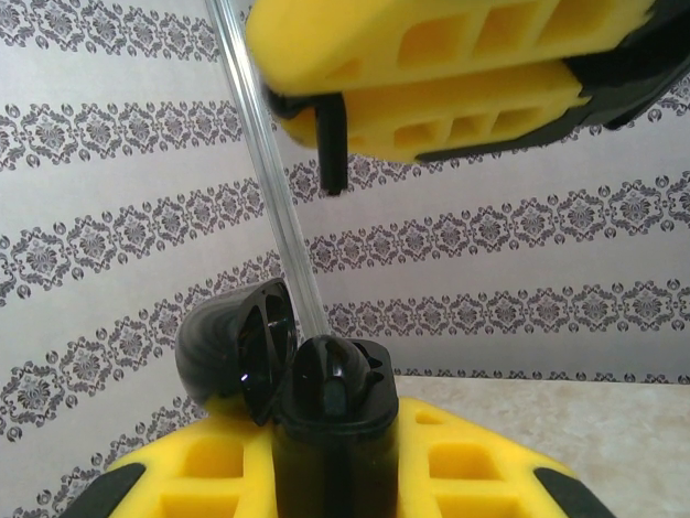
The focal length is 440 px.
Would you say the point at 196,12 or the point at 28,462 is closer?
the point at 28,462

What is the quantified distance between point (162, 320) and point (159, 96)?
325 millimetres

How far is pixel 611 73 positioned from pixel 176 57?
70.4 centimetres

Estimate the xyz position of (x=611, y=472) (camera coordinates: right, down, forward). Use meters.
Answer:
(0.257, 0.206, 0.418)

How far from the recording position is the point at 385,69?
7.2 cm

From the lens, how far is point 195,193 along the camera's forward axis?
0.663 m

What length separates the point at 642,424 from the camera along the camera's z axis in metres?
0.468

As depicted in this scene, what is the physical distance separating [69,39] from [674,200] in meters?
0.762

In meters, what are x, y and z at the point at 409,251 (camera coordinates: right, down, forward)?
(0.105, -0.012, 0.714)

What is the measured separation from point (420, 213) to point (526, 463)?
0.636 m

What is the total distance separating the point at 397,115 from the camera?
0.088 metres

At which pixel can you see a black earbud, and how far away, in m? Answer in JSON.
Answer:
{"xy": [334, 149], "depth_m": 0.082}

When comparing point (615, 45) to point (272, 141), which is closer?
point (615, 45)

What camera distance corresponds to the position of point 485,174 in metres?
0.618

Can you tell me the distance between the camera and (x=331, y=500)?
6.2 cm

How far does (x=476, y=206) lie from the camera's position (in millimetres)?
638

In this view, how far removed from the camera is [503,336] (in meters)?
0.678

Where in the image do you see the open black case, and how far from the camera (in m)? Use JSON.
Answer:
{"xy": [333, 380], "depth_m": 0.066}

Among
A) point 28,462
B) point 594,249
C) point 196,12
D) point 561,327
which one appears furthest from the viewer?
point 196,12
